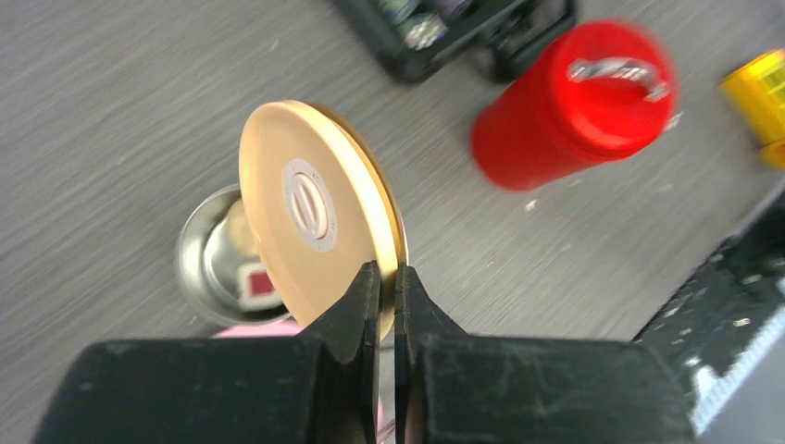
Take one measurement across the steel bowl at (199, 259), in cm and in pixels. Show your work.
Actual span: about 10.5 cm
Edge pixels: (197, 207), (244, 324)
Apparent span = sqrt((244 - 197)^2 + (324 - 207)^2) = 126 px
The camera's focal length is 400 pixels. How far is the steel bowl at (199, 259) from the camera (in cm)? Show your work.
Distance = focal length * actual span / apparent span = 400 * 10.5 / 126 = 33.3 cm
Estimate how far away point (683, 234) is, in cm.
48.1
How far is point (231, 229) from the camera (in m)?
0.34
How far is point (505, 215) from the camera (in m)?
0.44
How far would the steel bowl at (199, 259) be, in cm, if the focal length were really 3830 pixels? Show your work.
Distance = focal length * actual span / apparent span = 3830 * 10.5 / 126 = 319.2 cm
